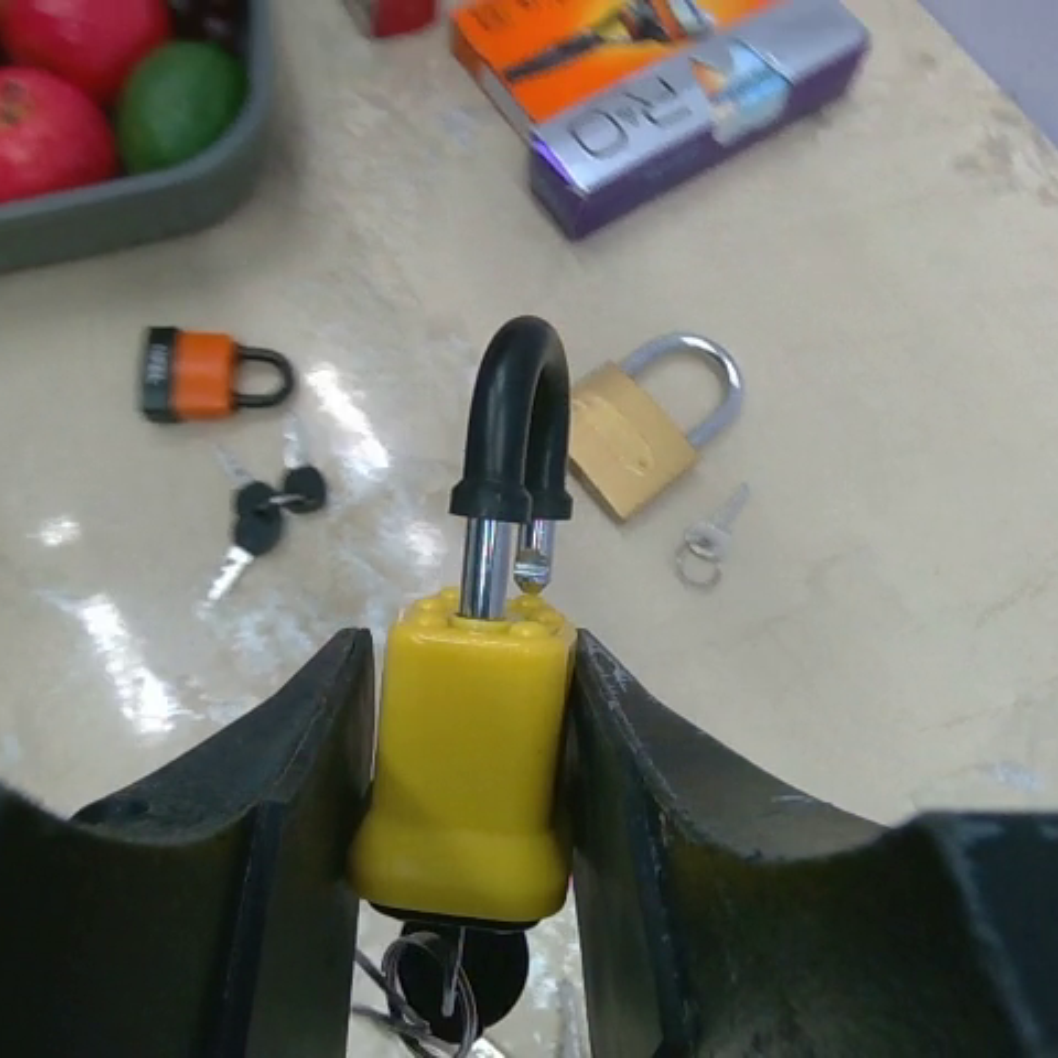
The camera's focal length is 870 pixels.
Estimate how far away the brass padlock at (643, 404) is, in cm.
41.8
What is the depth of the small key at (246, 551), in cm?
40.4
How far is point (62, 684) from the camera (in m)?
0.40
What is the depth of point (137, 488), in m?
0.42
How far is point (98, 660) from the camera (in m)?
0.40
